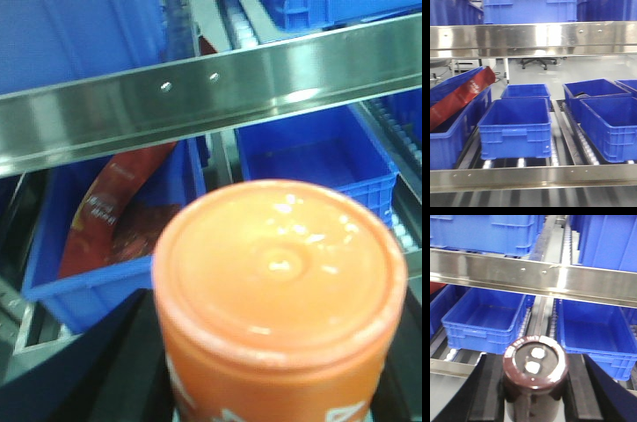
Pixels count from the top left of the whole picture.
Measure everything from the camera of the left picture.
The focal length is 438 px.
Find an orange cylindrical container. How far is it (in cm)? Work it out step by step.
Location: (279, 265)
Opposite edges: (155, 300), (403, 300)
Size in pixels = 403 - 155 = 248 px
True size ≈ 4.7 cm
Distance = focal length * true size / size in pixels = 438 * 4.7 / 248 = 8.3 cm
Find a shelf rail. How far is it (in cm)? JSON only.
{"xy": [259, 84], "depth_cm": 53.3}
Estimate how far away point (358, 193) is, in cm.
104.0
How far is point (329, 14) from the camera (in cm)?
54.4
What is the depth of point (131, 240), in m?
1.184
